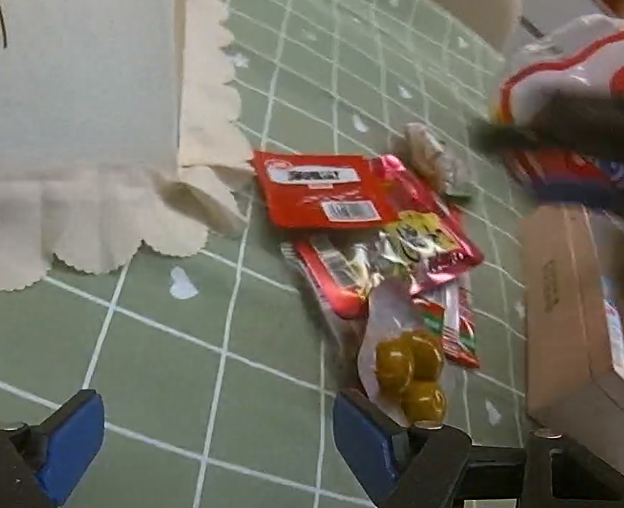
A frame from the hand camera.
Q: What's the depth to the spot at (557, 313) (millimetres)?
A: 359 mm
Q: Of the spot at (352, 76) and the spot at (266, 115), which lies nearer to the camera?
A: the spot at (266, 115)
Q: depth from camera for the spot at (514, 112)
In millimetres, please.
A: 491 mm
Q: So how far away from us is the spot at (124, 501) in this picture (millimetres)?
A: 167 mm
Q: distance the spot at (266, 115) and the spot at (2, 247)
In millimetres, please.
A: 196 mm
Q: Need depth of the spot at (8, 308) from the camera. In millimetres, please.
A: 179 mm
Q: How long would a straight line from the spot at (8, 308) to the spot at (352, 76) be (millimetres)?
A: 345 mm
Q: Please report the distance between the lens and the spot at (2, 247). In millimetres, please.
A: 186 mm
